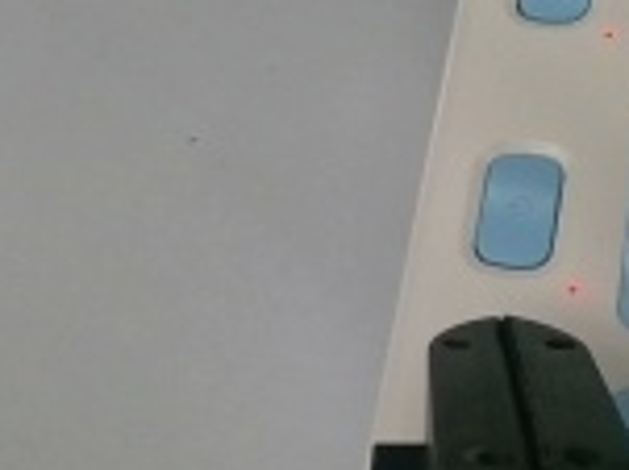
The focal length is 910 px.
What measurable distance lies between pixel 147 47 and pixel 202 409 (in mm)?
82

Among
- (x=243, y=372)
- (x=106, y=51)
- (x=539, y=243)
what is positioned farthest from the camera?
(x=106, y=51)

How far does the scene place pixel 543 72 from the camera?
0.139 metres

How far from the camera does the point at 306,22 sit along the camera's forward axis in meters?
0.193

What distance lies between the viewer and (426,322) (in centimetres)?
12.9

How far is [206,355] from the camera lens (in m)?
0.168

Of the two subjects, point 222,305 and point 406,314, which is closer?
point 406,314

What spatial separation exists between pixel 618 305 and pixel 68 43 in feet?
0.458

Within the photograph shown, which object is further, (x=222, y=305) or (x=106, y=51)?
(x=106, y=51)

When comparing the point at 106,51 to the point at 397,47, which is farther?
the point at 106,51

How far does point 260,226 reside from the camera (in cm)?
17.6

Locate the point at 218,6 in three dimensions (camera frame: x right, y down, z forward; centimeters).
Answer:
(-2.0, -4.8, 20.1)

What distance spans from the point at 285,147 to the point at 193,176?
0.019m

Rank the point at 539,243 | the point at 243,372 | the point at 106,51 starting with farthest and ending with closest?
the point at 106,51 → the point at 243,372 → the point at 539,243

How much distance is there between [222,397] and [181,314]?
0.019 m

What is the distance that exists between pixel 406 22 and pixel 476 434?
124 mm

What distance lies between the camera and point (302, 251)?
0.171 meters

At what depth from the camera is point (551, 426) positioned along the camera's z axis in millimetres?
76

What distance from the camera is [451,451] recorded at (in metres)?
0.074

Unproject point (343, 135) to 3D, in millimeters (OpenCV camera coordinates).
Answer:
(6, -19, 179)

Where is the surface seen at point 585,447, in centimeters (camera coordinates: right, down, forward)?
(2.3, 1.8, 7.3)

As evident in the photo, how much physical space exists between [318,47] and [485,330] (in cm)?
10.6

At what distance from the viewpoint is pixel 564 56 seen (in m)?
0.139
